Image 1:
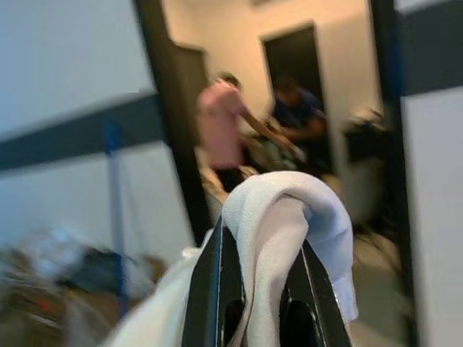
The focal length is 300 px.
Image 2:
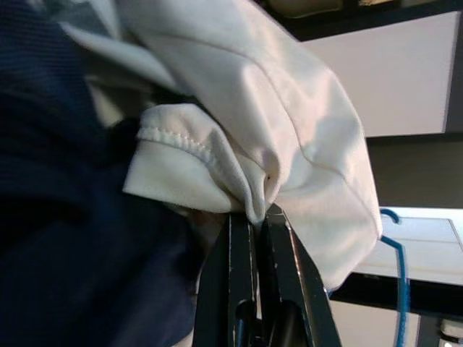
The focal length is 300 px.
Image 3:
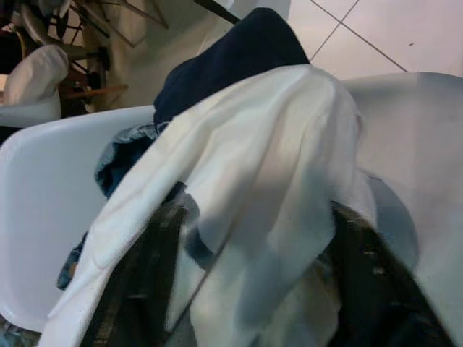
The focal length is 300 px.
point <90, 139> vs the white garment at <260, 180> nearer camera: the white garment at <260, 180>
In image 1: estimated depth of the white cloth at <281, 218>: 8.0 cm
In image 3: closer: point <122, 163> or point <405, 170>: point <122, 163>
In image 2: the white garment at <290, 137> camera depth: 9.9 cm
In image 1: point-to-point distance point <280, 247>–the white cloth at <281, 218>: 0.9 cm
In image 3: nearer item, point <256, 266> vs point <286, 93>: point <256, 266>
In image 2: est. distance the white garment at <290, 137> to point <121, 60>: 5.8 cm
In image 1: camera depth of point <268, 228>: 7.6 cm
